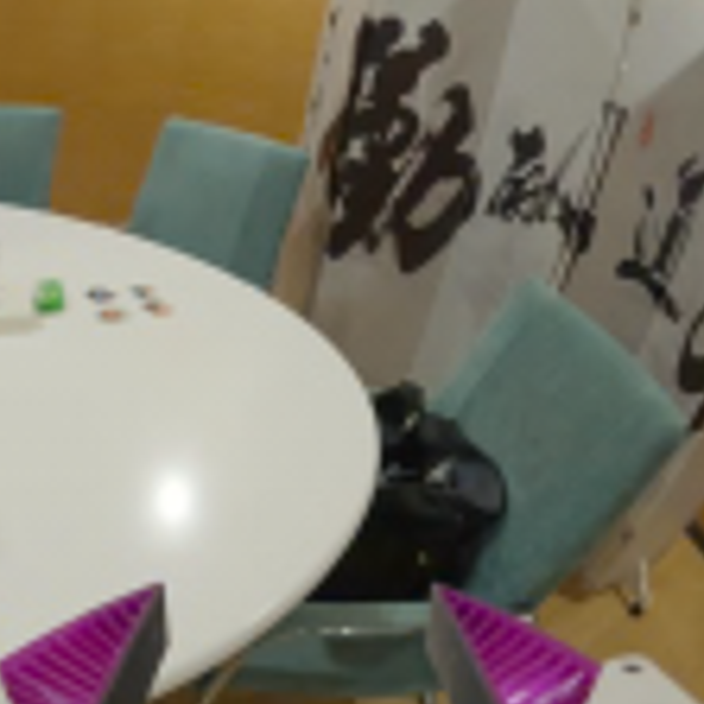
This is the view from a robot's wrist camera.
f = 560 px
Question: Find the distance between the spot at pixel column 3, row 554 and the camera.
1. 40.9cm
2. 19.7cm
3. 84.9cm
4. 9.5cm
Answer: 1.

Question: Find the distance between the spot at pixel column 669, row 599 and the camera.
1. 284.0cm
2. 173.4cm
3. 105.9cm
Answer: 2.

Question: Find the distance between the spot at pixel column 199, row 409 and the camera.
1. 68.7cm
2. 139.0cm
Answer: 1.

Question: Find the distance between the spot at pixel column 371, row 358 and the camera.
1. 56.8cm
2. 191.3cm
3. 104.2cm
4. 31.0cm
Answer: 2.

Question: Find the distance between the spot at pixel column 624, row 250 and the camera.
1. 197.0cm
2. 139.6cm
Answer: 2.

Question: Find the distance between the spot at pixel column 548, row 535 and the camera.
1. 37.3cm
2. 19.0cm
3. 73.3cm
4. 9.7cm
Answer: 3.

